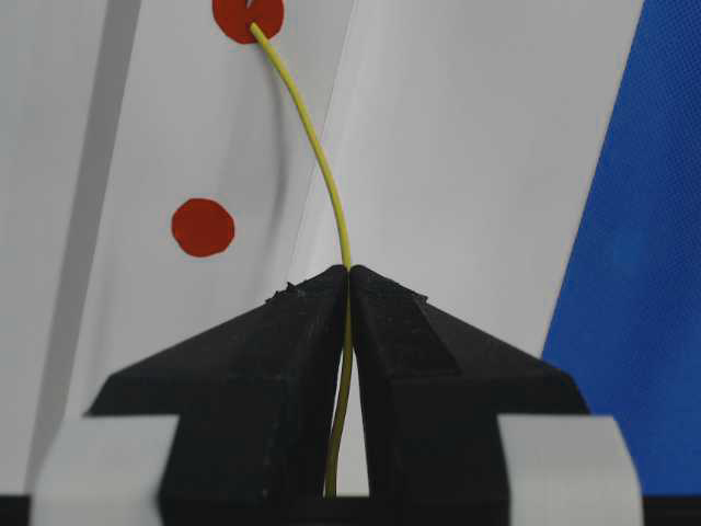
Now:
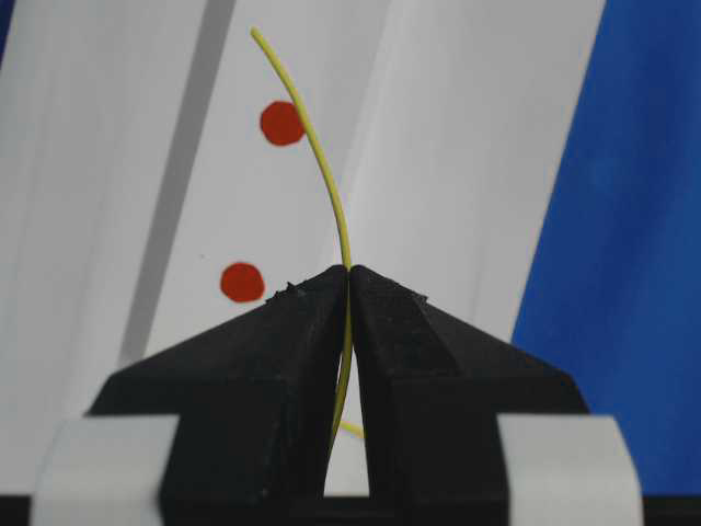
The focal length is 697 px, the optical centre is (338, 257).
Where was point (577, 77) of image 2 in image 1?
[602, 122]
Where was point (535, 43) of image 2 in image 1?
[546, 79]
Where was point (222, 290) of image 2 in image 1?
hidden
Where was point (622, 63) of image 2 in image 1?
[661, 100]
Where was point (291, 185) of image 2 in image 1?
[223, 299]
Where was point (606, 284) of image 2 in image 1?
[633, 379]
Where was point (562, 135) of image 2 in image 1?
[581, 198]
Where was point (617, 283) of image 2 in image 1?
[647, 377]
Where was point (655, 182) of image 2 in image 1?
[699, 252]
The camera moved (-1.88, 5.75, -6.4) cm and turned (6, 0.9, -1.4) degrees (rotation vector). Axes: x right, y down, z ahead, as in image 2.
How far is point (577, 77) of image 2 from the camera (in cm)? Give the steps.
Match in image 1: (602, 122)
Lens distortion: small
With the camera's turn undone = (602, 122) rotated by (-6, -0.9, 1.4) degrees = (588, 203)
Shift in y = 203 - 77 = 126 px
Pixels from centre = 203 - 257 = -54 px
Depth = (focal length * move down - pixels from centre * move ahead) / shift = (697 * 5.75 - (-54) * (-6.4)) / 126 = (4007.75 - 345.6) / 126 = 3662.15 / 126 = 29.1 cm
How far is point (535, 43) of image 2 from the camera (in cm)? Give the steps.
Match in image 1: (546, 79)
Lens distortion: small
With the camera's turn undone = (546, 79) rotated by (-6, -0.9, 1.4) degrees = (533, 160)
Shift in y = 160 - 43 = 117 px
Pixels from centre = 160 - 257 = -97 px
Depth = (focal length * move down - pixels from centre * move ahead) / shift = (697 * 5.75 - (-97) * (-6.4)) / 117 = (4007.75 - 620.8) / 117 = 3386.95 / 117 = 28.9 cm
